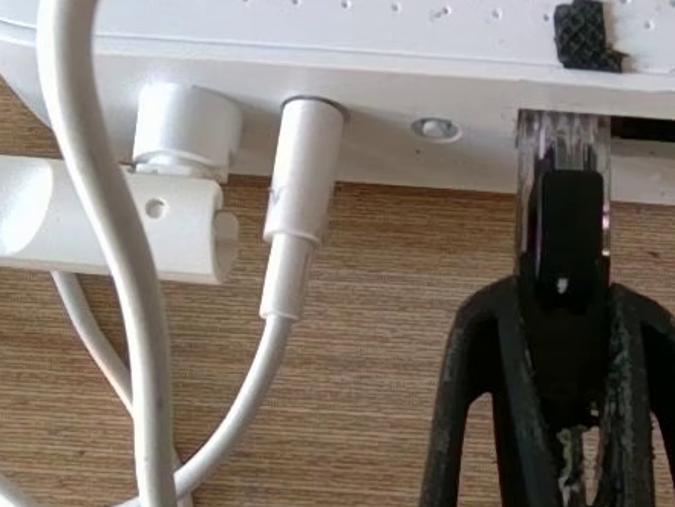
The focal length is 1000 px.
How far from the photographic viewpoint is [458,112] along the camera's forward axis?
14.7 centimetres

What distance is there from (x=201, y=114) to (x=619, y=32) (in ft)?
0.20

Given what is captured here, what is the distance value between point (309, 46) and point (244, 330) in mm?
51

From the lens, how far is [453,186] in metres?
0.17

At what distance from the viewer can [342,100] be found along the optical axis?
5.86 inches

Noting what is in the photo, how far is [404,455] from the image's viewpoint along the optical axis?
15.7cm

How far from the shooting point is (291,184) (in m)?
0.15

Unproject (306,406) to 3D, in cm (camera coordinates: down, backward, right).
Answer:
(2.5, -16.2, -0.4)

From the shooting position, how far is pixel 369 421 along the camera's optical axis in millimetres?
160

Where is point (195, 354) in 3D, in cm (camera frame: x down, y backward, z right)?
(1.7, -16.8, -2.3)

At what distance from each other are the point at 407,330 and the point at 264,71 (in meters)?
0.05

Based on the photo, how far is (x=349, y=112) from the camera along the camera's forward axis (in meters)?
0.15

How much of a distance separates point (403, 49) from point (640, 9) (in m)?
0.03

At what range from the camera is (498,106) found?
143mm

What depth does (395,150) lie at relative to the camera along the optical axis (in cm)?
16.1

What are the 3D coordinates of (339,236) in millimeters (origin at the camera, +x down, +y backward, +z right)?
(-3, -172, 1)
